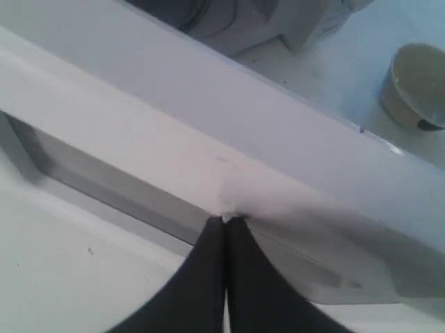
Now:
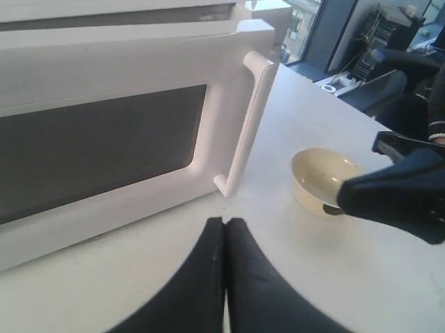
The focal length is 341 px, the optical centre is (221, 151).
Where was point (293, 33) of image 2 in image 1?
out of view
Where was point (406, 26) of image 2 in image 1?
out of view
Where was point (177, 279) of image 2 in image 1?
on the gripper
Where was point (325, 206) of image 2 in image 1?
[421, 122]
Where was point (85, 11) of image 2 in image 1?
out of view
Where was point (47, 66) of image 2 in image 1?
out of view
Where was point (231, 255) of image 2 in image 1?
on the gripper
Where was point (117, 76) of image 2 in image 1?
out of view
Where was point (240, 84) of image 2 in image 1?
out of view
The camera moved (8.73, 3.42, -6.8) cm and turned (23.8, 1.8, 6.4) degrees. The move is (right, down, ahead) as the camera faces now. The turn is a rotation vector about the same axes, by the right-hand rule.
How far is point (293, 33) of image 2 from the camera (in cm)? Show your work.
Match in image 1: out of view, so can't triangulate
Depth: about 337.0 cm
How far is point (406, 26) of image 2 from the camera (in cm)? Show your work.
Match in image 1: out of view, so can't triangulate
Depth: about 293.6 cm
